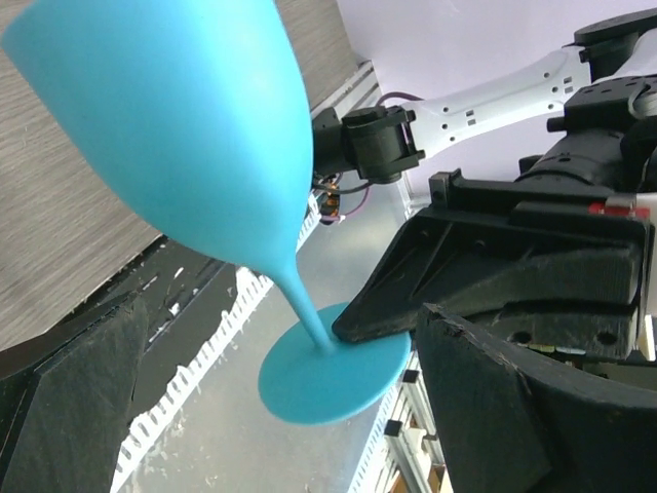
Question: Which of these is closer to the viewer: point (x=587, y=354) or point (x=349, y=238)? Answer in a sentence.
Answer: Depth-wise, of point (x=587, y=354) and point (x=349, y=238), the nearer is point (x=587, y=354).

Question: From this vantage point, how far off is point (x=531, y=165)? Answer in a sentence.
Answer: The z-distance from the camera to point (x=531, y=165) is 0.284 m.

Question: In three-dimensional space, how far apart are point (x=14, y=286) and point (x=631, y=281)? Answer in a sentence.
Answer: Measured point to point, point (x=14, y=286) and point (x=631, y=281) are 0.345 m apart.

Question: What's the distance to point (x=516, y=85) from the camera position? Answer in a sentence.
Answer: The z-distance from the camera to point (x=516, y=85) is 0.497 m.

Question: Is it more than 0.2 m from the camera to point (x=14, y=286)? Write 1 for yes and 0 for no.
Answer: 1

Question: Can you measure point (x=531, y=165) to point (x=349, y=238)? Answer in a sentence.
Answer: In the real scene, point (x=531, y=165) and point (x=349, y=238) are separated by 0.425 m, point to point.

Question: I need to know which is nearer the camera, point (x=244, y=316) or point (x=631, y=281). Answer in a sentence.
Answer: Of point (x=244, y=316) and point (x=631, y=281), the camera is closer to point (x=631, y=281).

Question: What distance separates point (x=244, y=316) from point (x=587, y=354)? Answer in a sentence.
Answer: Measured in 3D, the distance from point (x=244, y=316) to point (x=587, y=354) is 0.345 m.

